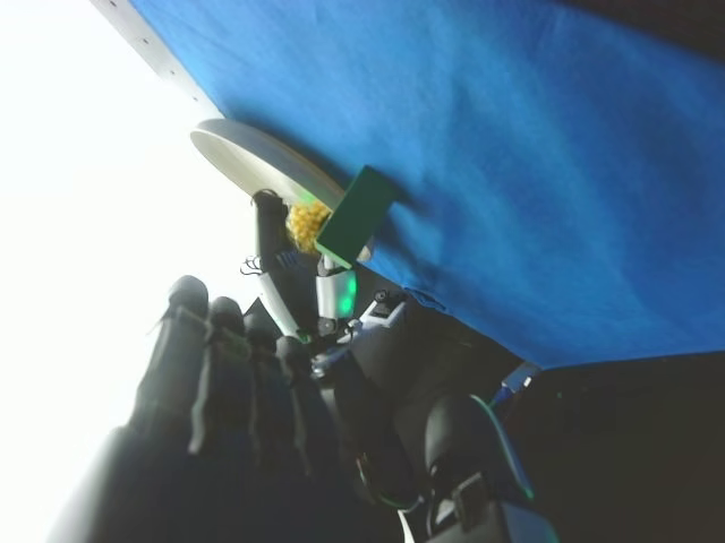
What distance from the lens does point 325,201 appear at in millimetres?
216

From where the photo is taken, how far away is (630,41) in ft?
0.205

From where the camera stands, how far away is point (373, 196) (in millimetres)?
189

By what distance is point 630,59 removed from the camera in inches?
2.57

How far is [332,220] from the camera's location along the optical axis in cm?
18.6

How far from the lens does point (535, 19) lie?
0.068m

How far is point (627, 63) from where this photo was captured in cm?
6.6
